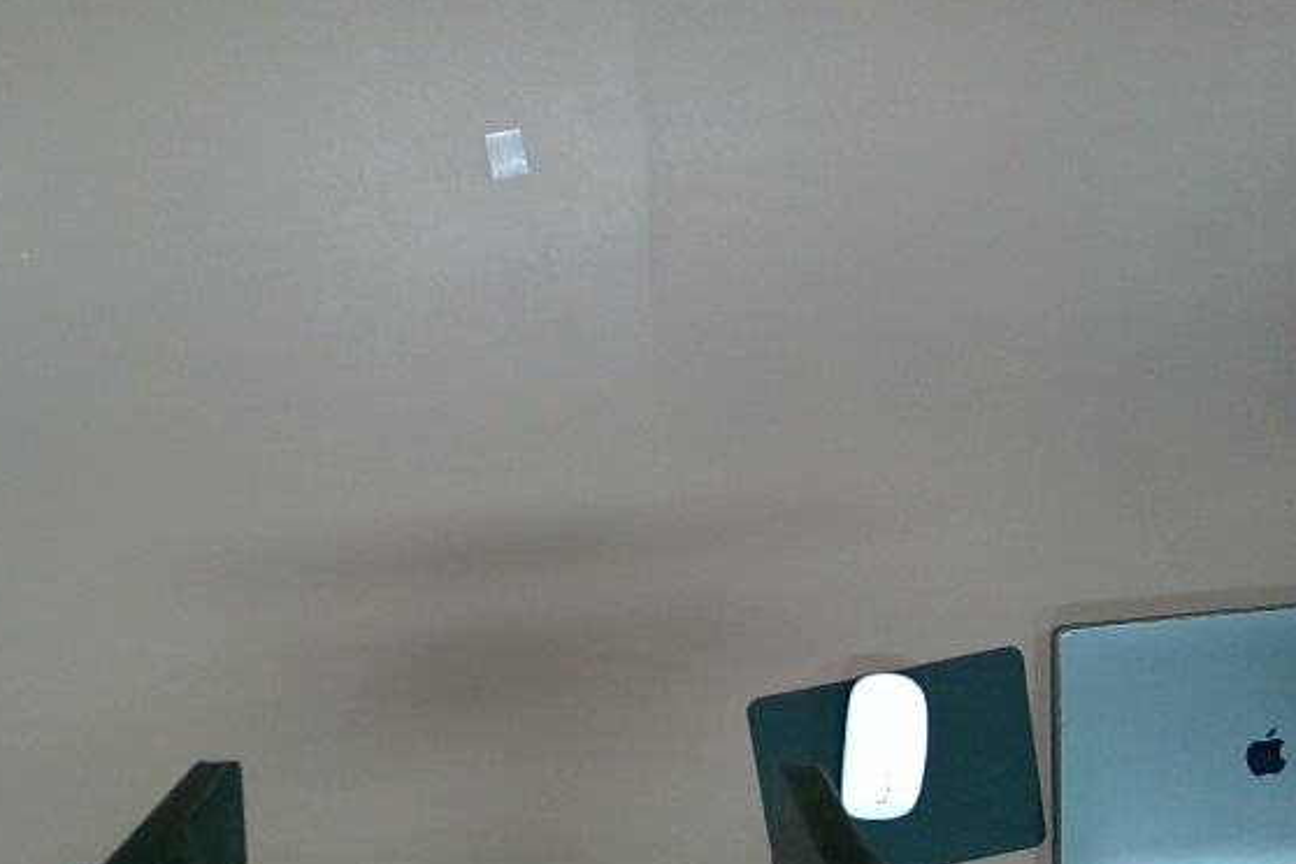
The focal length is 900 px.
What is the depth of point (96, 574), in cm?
63.1
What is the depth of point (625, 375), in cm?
62.0
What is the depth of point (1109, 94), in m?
0.598
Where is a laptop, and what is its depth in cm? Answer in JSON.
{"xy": [1176, 707], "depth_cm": 66.0}
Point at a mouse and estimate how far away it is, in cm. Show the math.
Pixel: (876, 788)
Edges: (879, 818), (891, 674)
Apparent size = √((891 − 879)² + (818 − 674)²) = 144 px
True size ≈ 10.8 cm
Distance = focal length × true size / apparent size = 900 × 10.8 / 144 = 67.5 cm
